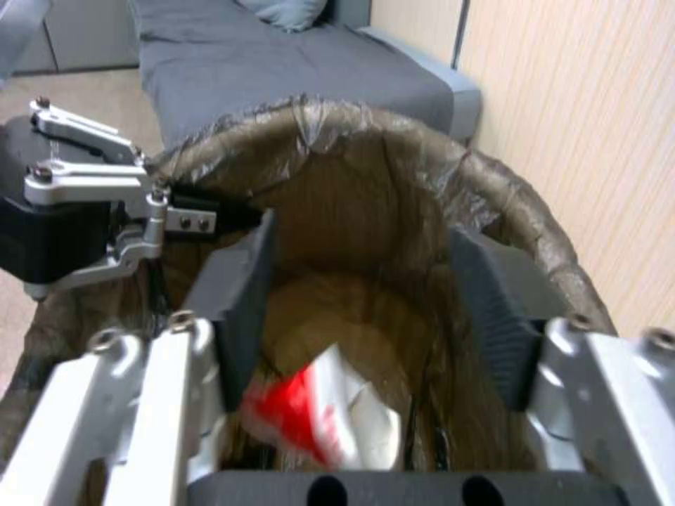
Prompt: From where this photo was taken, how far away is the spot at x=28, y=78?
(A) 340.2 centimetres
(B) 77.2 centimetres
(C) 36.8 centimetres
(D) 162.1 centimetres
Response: D

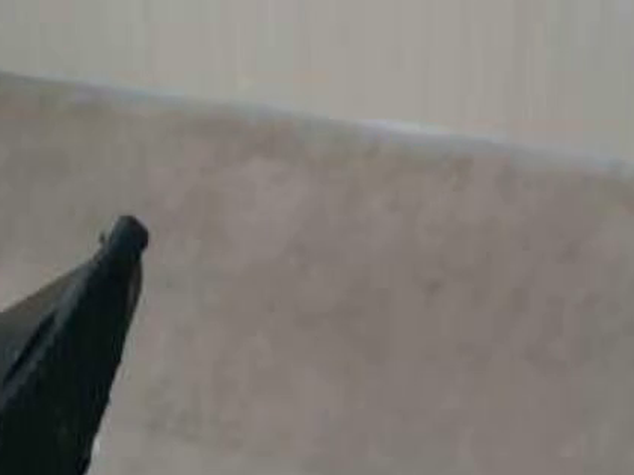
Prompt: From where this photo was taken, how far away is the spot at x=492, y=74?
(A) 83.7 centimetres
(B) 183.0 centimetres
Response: A

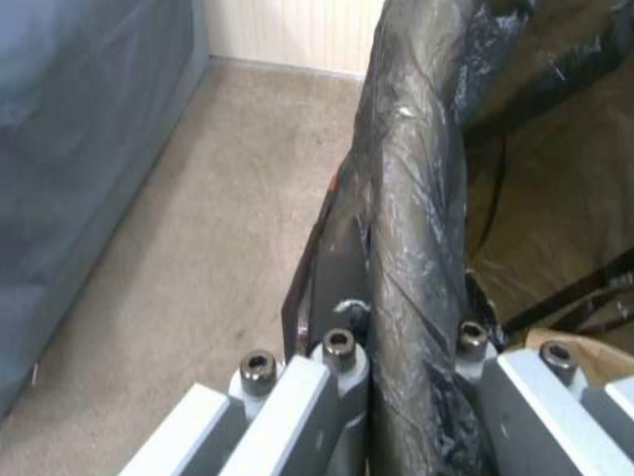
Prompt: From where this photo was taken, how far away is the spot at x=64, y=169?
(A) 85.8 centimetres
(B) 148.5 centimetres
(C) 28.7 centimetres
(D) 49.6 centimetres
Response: D

